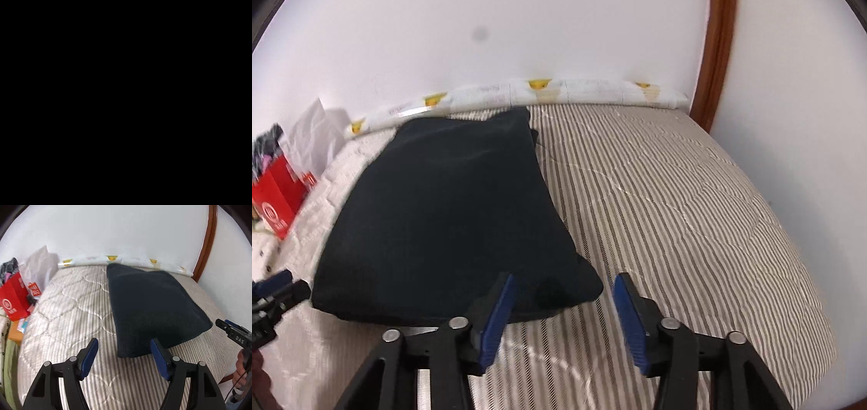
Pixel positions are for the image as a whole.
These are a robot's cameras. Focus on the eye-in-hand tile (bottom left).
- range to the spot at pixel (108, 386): 136 mm
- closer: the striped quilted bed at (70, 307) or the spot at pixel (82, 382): the spot at pixel (82, 382)
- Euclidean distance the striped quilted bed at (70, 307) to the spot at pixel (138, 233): 493 mm
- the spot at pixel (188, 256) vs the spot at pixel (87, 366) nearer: the spot at pixel (87, 366)
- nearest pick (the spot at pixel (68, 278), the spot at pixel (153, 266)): the spot at pixel (68, 278)
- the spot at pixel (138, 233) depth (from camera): 379 mm
